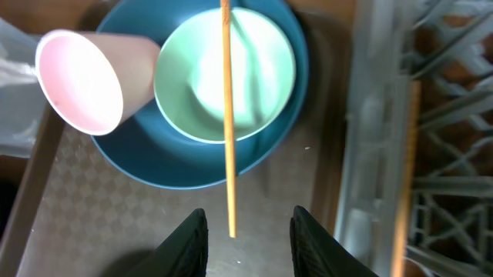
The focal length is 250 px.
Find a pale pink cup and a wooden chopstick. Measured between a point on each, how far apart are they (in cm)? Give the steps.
Pale pink cup: pixel (95, 66), depth ≈ 17.6 cm
Wooden chopstick: pixel (228, 68), depth ≈ 19.8 cm
Difference in the image plane ≈ 9.3 cm
Depth difference = 19.8 - 17.6 = 2.2 cm
Straight-line distance = √(difference in the image plane² + depth difference²) = √(9.3² + 2.2²) = 9.6 cm
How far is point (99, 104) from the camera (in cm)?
19.0
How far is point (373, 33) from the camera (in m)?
0.193
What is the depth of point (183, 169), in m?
0.228
